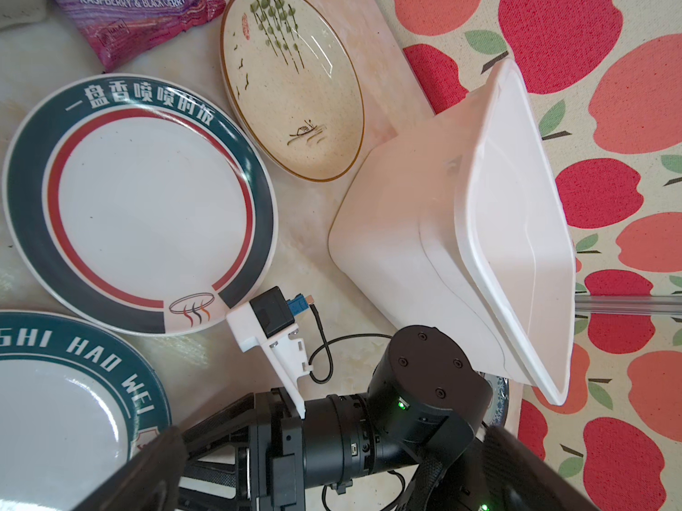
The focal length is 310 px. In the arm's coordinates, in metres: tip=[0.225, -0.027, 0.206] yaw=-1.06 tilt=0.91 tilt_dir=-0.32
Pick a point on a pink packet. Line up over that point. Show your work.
Pink packet: at (123, 27)
Spot straight below the gripper: (162, 355)
Error right in the picture ≈ -0.039 m
Error up in the picture ≈ 0.212 m
Picture right, in the arm's axes = (cos(yaw), sin(yaw)) = (cos(-1.06), sin(-1.06)) = (0.489, -0.872)
Picture up, in the arm's axes = (-sin(yaw), cos(yaw)) = (0.872, 0.489)
Move = error right × picture right + error up × picture up = -0.039 × (0.489, -0.872) + 0.212 × (0.872, 0.489) = (0.166, 0.138) m
Target = tip + move = (0.225, -0.027) + (0.166, 0.138) = (0.391, 0.111) m
Length of the move = √(0.166² + 0.138²) = 0.216 m
Lined up already (within 0.02 m)? 0.216 ≥ 0.02, so no
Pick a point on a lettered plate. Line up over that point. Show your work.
Lettered plate: at (141, 205)
Spot straight below the gripper: (162, 355)
Error right in the picture ≈ -0.019 m
Error up in the picture ≈ 0.105 m
Picture right, in the arm's axes = (cos(yaw), sin(yaw)) = (cos(-1.06), sin(-1.06)) = (0.489, -0.872)
Picture up, in the arm's axes = (-sin(yaw), cos(yaw)) = (0.872, 0.489)
Move = error right × picture right + error up × picture up = -0.019 × (0.489, -0.872) + 0.105 × (0.872, 0.489) = (0.082, 0.068) m
Target = tip + move = (0.225, -0.027) + (0.082, 0.068) = (0.307, 0.041) m
Length of the move = √(0.082² + 0.068²) = 0.107 m
Lined up already (within 0.02 m)? 0.107 ≥ 0.02, so no
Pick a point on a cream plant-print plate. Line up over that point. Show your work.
Cream plant-print plate: at (293, 90)
Spot straight below the gripper: (162, 355)
Error right in the picture ≈ 0.114 m
Error up in the picture ≈ 0.249 m
Picture right, in the arm's axes = (cos(yaw), sin(yaw)) = (cos(-1.06), sin(-1.06)) = (0.489, -0.872)
Picture up, in the arm's axes = (-sin(yaw), cos(yaw)) = (0.872, 0.489)
Move = error right × picture right + error up × picture up = 0.114 × (0.489, -0.872) + 0.249 × (0.872, 0.489) = (0.273, 0.022) m
Target = tip + move = (0.225, -0.027) + (0.273, 0.022) = (0.498, -0.005) m
Length of the move = √(0.273² + 0.022²) = 0.274 m
Lined up already (within 0.02 m)? 0.274 ≥ 0.02, so no
